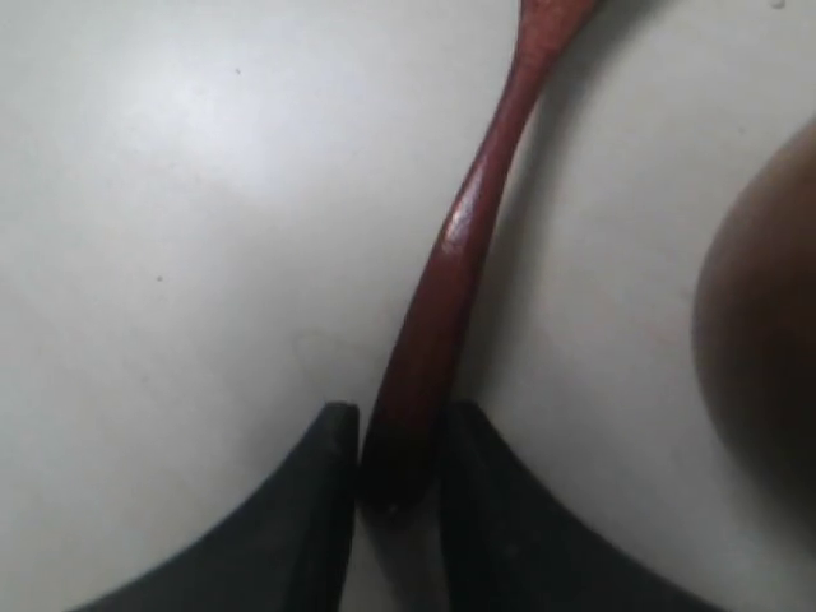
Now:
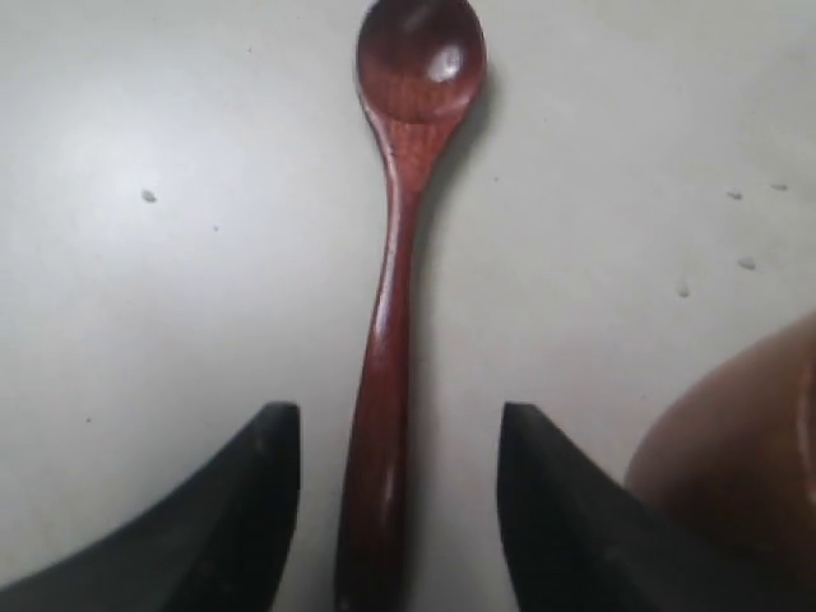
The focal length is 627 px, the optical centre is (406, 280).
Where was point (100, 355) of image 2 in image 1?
[154, 221]
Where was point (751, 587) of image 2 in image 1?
on the gripper
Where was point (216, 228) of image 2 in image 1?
[235, 73]
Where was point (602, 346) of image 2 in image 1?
[680, 91]
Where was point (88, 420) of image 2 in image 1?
[158, 282]
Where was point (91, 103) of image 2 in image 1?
out of view
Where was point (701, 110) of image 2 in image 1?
out of view
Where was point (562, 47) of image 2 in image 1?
out of view
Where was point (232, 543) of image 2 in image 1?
on the gripper
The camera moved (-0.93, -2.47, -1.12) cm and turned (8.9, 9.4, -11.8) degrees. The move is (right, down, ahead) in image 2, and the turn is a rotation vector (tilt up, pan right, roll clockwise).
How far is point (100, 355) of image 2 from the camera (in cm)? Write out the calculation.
Match in image 1: (154, 221)
Lens distortion: small
With the camera's turn undone = (154, 221) rotated by (-8.9, -9.4, 11.8) degrees = (38, 252)
Shift in y = 252 - 355 = -103 px
Pixels from centre = 252 - 280 = -28 px
Depth = (focal length × move down - pixels from centre × move ahead) / shift = (627 × (-2.47) - (-28) × (-1.12)) / (-103) = (-1548.69 - 31.36) / (-103) = -1580.05 / (-103) = 15.3 cm
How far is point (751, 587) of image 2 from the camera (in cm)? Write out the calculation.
Match in image 1: it moves with the camera, so can't triangulate
Depth by eye ≈ 6.4 cm
